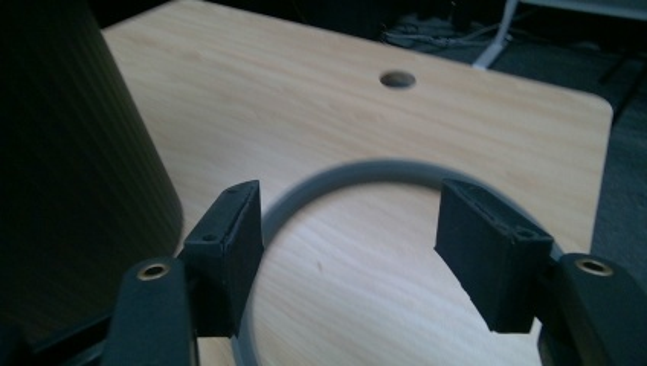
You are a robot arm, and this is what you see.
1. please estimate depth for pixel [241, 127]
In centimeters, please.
From the lens, pixel [241, 127] is about 40.2 centimeters away.
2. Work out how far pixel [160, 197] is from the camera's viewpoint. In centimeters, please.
Measured from the camera, pixel [160, 197] is 26.5 centimeters away.
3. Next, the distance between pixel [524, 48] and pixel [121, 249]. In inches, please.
The vector from pixel [524, 48] to pixel [121, 249] has a length of 86.2 inches.
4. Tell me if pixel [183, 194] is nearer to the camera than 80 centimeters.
yes
